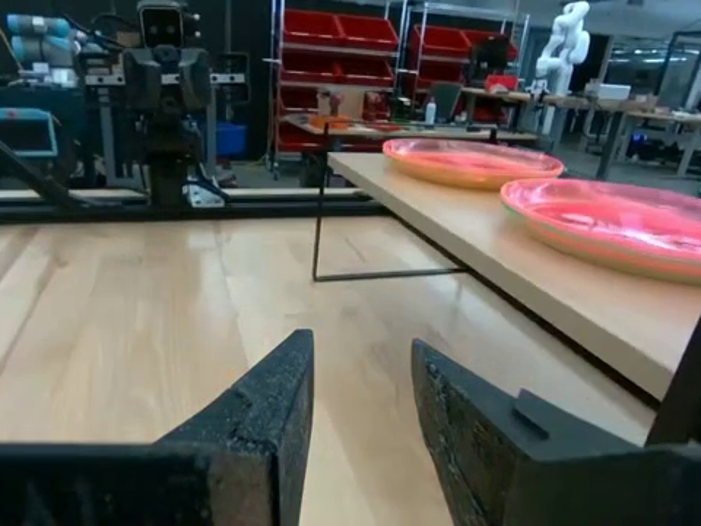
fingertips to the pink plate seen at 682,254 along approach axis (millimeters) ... 98
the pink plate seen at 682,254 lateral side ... right
